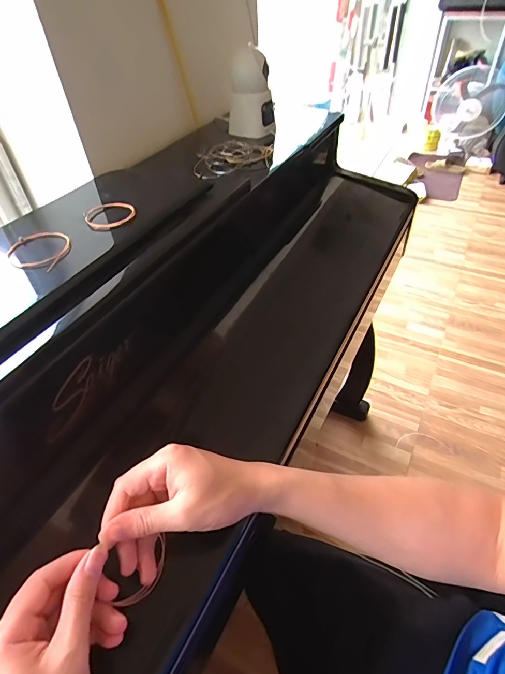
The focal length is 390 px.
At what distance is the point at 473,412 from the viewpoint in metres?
1.294

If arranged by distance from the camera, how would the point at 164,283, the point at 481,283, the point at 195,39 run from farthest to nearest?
the point at 481,283
the point at 164,283
the point at 195,39

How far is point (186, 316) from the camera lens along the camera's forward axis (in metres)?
1.346

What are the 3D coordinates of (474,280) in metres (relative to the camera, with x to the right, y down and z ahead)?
(0.974, -0.247, 1.705)

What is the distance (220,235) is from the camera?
107.5cm

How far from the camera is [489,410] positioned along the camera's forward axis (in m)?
1.294

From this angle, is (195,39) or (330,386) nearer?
(195,39)

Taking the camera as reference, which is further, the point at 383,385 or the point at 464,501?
the point at 383,385

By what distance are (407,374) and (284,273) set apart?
1.979 feet

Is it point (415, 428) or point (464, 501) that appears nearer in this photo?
point (464, 501)

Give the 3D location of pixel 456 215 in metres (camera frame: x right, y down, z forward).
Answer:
(1.058, -0.629, 2.011)

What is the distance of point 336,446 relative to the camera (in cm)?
124.6

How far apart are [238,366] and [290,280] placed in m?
0.444

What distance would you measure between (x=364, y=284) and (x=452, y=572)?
93.5 centimetres

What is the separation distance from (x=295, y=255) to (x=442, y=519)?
0.910 metres

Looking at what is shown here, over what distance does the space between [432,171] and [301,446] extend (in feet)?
6.285

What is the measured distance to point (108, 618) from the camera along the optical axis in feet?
0.905

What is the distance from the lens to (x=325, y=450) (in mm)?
1239

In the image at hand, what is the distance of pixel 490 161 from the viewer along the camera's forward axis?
226.3 cm

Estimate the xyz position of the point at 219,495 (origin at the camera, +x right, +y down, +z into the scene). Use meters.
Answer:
(-0.026, 0.127, 0.310)

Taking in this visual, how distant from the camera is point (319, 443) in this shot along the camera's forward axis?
1.250 meters

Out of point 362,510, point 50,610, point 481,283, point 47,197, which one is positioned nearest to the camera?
point 50,610

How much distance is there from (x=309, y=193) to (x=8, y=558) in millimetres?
1234
